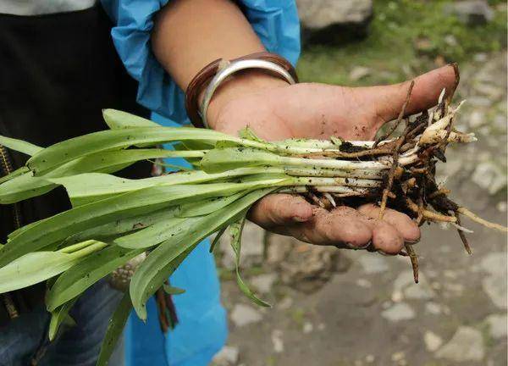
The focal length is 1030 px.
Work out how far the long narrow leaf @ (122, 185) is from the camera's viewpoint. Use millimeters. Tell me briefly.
Seen from the camera, the long narrow leaf @ (122, 185) lies at a depth of 708 millimeters.
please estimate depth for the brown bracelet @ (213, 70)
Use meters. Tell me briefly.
The distance from the camera to the brown bracelet @ (213, 70) is 0.79 meters.
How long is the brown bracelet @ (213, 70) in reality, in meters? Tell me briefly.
A ruler laid along the brown bracelet @ (213, 70) would read about 0.08 meters.
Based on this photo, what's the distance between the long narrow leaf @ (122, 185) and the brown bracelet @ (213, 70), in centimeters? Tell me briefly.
As the crow flies, the long narrow leaf @ (122, 185) to the brown bracelet @ (213, 70) is 13 centimeters.
